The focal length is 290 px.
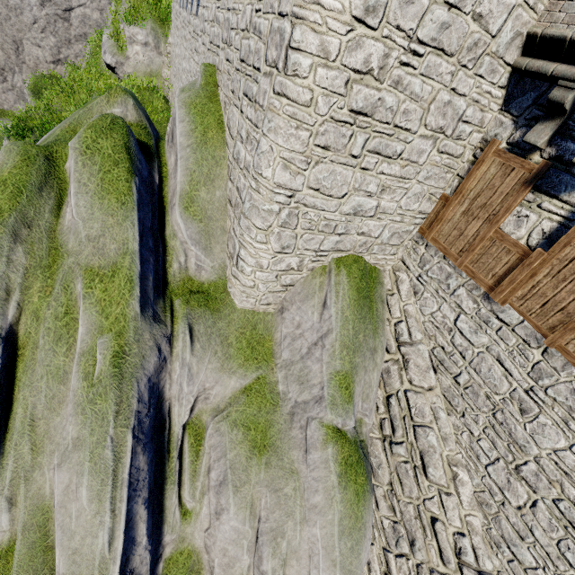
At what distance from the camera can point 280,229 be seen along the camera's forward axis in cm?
549

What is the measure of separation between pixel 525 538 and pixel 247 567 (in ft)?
18.1

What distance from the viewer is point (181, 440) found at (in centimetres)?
656

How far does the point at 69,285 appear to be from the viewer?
204 inches

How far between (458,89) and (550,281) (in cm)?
349

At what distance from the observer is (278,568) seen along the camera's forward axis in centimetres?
584

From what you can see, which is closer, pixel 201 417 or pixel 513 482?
pixel 513 482

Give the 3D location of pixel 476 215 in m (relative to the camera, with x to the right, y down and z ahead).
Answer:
(3.76, -1.44, 5.71)

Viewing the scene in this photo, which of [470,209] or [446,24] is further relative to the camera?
[470,209]

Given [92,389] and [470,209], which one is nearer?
[92,389]

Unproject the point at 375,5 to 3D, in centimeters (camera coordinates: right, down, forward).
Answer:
(110, -351, 358)

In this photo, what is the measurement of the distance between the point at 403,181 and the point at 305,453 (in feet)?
19.3

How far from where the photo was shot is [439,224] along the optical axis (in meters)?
6.35

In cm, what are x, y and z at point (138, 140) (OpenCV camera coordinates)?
(-360, -356, 696)

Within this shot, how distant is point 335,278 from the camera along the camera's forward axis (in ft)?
20.8

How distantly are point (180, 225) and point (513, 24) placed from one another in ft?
22.1

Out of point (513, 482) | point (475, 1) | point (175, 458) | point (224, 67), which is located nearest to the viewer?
point (475, 1)

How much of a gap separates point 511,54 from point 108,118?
7.40 metres

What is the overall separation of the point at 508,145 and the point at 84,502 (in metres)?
9.41

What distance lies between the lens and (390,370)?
7.33m

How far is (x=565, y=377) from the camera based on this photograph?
4.55m

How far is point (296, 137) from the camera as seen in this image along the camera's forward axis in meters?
4.46

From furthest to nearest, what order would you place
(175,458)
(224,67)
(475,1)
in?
1. (224,67)
2. (175,458)
3. (475,1)
